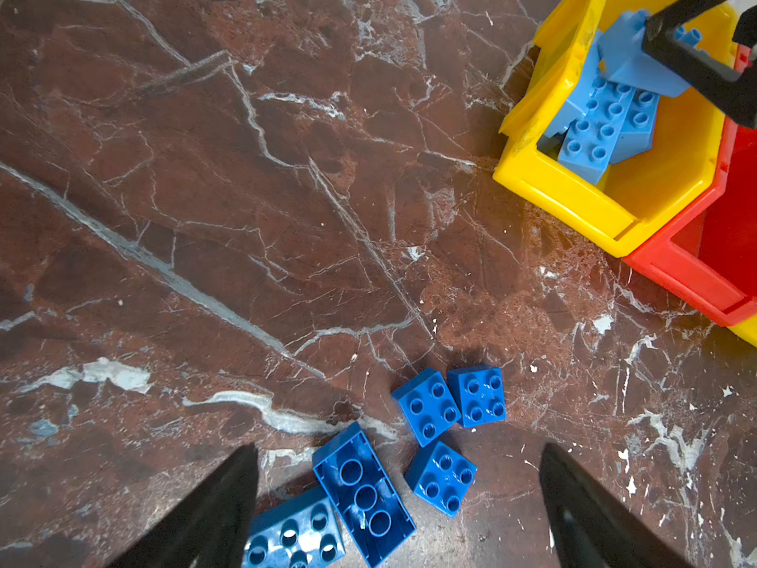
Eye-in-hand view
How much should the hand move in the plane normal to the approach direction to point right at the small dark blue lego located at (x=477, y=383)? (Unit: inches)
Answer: 2.1 in right; 2.3 in down
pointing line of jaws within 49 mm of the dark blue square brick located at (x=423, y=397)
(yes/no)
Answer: no
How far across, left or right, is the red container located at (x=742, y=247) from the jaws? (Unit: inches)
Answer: 11.8 in right
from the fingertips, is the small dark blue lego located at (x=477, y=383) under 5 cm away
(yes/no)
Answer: no
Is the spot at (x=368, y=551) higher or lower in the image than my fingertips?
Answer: lower
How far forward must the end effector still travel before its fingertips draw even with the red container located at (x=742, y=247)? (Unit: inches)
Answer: 7.6 in
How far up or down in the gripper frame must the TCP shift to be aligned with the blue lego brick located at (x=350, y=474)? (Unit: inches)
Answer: 3.3 in down
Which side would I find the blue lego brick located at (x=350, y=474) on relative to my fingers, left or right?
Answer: left
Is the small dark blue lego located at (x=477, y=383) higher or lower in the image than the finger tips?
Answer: higher
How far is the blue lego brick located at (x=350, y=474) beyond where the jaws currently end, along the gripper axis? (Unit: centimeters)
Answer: 5.4 cm
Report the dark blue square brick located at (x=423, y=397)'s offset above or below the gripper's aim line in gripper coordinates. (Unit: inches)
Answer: 2.4 in down
